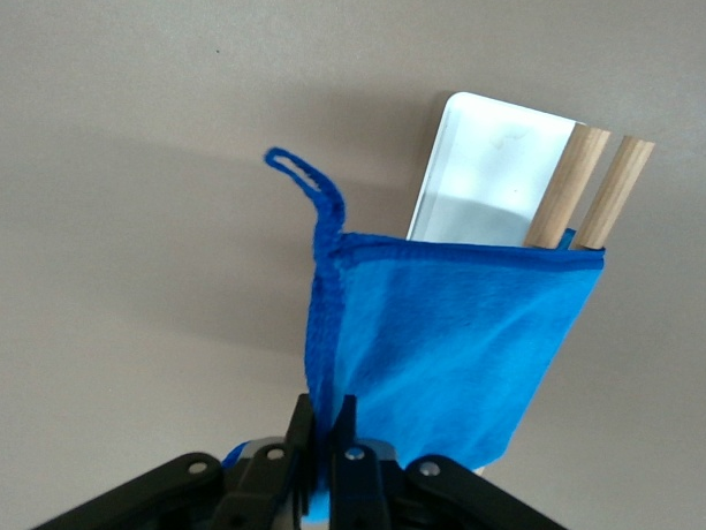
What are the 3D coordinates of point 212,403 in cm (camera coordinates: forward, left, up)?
(40.7, 12.9, -12.7)

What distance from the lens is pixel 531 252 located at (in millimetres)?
212

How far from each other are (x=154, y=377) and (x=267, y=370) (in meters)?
0.101

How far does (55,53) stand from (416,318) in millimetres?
295

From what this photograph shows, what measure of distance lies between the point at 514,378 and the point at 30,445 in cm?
44.5

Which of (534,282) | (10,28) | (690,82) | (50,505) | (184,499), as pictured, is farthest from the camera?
(50,505)

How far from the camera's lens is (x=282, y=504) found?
0.096 meters

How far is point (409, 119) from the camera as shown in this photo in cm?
31.7

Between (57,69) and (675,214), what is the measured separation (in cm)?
46.5

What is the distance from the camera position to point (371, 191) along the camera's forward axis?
0.336m

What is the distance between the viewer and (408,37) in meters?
0.297

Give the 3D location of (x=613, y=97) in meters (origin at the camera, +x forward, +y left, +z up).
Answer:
(0.314, -0.184, 0.119)

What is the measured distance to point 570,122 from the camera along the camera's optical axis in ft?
1.034

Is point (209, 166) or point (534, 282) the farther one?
point (209, 166)

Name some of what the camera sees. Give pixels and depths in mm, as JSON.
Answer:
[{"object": "dowels", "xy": [563, 186], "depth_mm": 200}, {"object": "towel", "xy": [443, 346], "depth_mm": 217}]

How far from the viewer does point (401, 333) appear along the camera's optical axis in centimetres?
20.0

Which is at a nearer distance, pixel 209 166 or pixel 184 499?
pixel 184 499

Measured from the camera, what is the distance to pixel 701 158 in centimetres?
33.2
